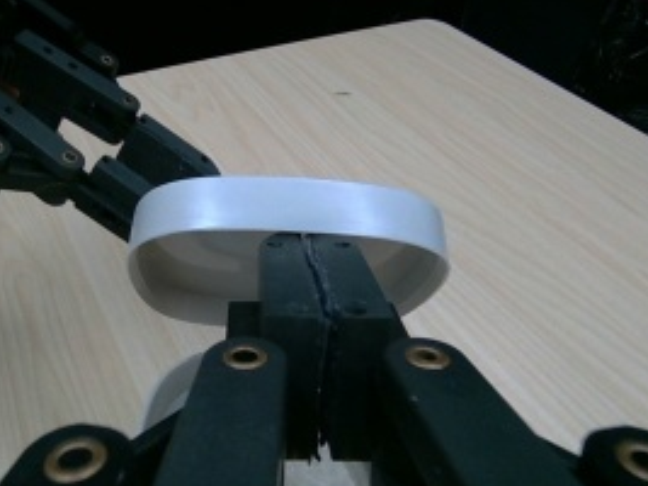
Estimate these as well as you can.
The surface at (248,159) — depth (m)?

approx. 0.403 m

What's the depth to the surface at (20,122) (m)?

approx. 0.152 m

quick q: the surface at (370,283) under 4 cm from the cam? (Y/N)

N

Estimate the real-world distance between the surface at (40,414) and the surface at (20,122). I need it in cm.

approx. 15.5 cm

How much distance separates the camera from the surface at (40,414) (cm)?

approx. 24.0 cm

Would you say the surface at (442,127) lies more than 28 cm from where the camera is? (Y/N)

Y

